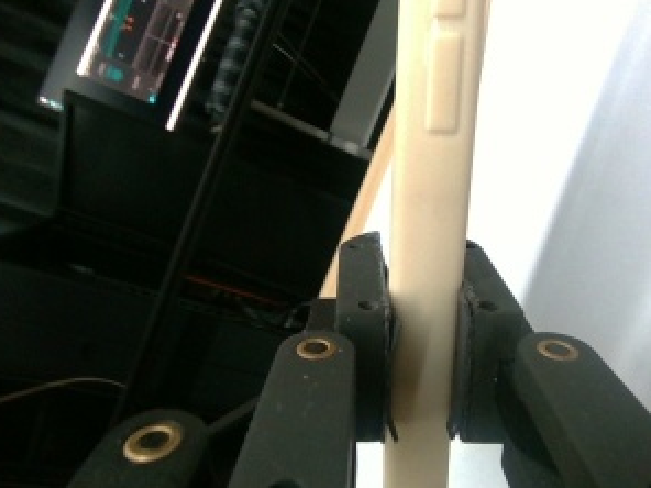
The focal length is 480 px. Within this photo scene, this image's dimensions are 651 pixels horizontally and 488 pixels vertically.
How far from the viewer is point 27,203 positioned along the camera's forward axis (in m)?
1.660

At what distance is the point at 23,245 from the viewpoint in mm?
1250

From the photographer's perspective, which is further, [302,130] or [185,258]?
[302,130]

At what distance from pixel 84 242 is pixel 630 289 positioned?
145.2 cm

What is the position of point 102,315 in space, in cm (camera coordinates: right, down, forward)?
(-51.7, 16.7, 115.7)

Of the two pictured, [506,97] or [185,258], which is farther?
[185,258]

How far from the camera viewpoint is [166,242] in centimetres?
139.0

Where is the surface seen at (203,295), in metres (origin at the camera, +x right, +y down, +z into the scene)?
(-0.346, 0.149, 1.406)

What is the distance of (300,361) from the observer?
71 millimetres

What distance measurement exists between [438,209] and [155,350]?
3.580 feet

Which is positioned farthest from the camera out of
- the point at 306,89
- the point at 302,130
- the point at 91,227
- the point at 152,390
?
the point at 306,89

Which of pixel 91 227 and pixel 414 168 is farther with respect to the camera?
pixel 91 227

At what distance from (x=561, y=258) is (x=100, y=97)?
147.2cm

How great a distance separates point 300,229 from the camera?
1.422m

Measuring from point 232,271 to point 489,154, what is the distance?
118.5 cm

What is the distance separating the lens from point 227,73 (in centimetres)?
109.8

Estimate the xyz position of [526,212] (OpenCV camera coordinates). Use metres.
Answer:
(0.100, -0.016, 0.229)

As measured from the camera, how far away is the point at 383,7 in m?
1.672

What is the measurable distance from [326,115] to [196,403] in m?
1.029

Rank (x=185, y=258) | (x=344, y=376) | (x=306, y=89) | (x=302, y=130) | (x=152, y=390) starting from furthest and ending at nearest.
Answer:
1. (x=306, y=89)
2. (x=302, y=130)
3. (x=152, y=390)
4. (x=185, y=258)
5. (x=344, y=376)

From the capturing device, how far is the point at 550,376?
6.3cm

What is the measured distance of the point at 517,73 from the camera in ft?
0.894

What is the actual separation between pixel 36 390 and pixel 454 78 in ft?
4.371
